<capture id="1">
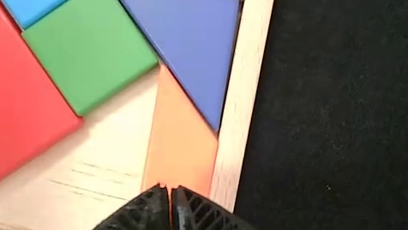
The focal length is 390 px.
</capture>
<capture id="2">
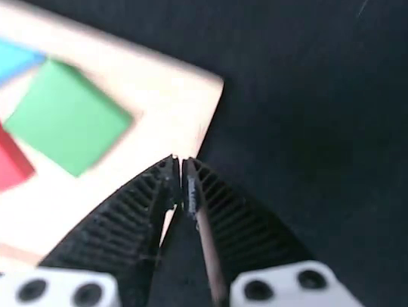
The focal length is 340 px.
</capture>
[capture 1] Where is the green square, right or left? Left.
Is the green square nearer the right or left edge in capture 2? Left.
